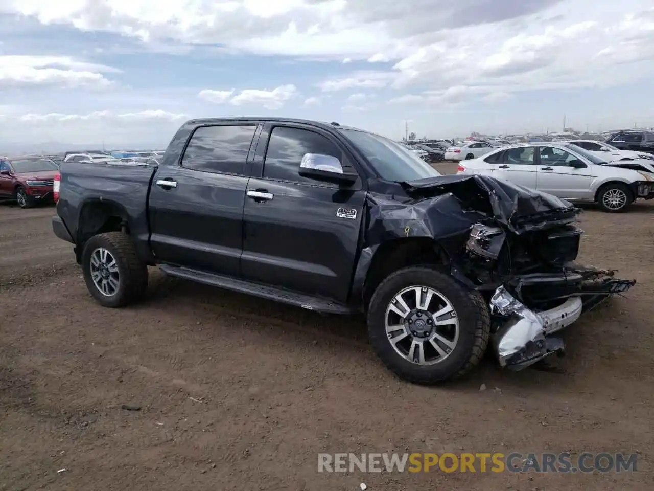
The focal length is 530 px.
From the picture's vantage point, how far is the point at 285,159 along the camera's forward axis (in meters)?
4.45

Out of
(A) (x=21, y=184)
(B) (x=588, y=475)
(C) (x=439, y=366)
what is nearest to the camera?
(B) (x=588, y=475)

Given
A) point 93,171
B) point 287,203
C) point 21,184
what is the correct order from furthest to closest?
point 21,184
point 93,171
point 287,203

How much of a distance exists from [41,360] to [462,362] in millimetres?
3281

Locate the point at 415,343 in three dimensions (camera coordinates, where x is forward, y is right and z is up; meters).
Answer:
(3.72, 0.63, -0.69)

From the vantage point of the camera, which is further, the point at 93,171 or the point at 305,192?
the point at 93,171

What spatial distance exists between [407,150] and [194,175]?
7.01 feet

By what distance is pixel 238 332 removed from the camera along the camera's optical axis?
479 cm

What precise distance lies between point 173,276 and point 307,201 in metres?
1.65

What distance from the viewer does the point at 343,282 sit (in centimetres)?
404

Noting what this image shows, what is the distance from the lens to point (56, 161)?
20.6m

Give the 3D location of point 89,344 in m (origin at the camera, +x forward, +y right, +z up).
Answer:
(4.55, -2.05, -0.85)

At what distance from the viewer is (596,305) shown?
4.41 metres

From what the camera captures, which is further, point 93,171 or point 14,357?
point 93,171

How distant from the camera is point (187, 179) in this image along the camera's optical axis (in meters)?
4.91

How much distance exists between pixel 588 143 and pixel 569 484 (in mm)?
20414

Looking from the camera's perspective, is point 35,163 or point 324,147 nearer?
point 324,147

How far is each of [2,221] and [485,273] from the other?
1306 centimetres

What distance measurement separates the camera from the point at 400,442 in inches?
122

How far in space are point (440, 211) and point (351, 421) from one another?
5.06 ft

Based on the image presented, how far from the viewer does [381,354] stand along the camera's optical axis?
384 cm

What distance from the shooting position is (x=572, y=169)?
12.2 metres

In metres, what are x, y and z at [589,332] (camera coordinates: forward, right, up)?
(4.66, 2.32, -0.77)
